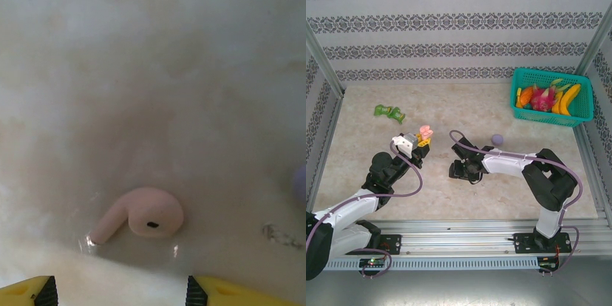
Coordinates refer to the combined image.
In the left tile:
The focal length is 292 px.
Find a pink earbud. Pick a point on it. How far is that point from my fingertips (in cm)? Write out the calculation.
Where the fingertips would meet: at (122, 290), depth ≈ 9.3 cm
Pink earbud: at (139, 214), depth ≈ 8.8 cm
Ahead = object depth - fingertip depth = 8.8 - 9.3 = -0.5 cm
Right of the fingertips ≈ 0.5 cm
Down from the fingertips ≈ -2.5 cm
Total distance = √(ahead² + right² + down²) = √((-0.5)² + 0.5² + (-2.5)²) = 2.6 cm
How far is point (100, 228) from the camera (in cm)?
9.9
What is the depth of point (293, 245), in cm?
7.9
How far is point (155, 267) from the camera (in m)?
0.097
